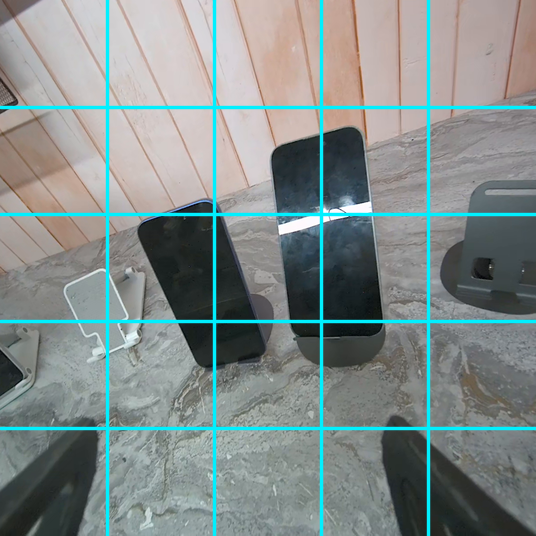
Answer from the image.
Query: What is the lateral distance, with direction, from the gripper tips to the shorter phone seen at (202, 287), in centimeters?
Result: left 2.8
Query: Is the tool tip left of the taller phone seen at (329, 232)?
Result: yes
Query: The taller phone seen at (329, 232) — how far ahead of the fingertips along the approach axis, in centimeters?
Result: 15.1
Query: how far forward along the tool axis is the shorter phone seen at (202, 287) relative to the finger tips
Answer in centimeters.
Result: 15.9
